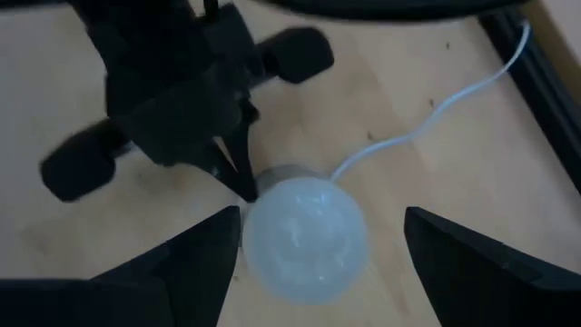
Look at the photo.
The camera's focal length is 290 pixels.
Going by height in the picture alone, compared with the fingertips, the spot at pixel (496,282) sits lower.
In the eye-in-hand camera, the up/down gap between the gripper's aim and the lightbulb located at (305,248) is 2.7 centimetres down.
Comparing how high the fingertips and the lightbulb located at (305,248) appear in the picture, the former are higher.
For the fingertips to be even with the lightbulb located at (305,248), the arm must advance 1.6 centimetres.
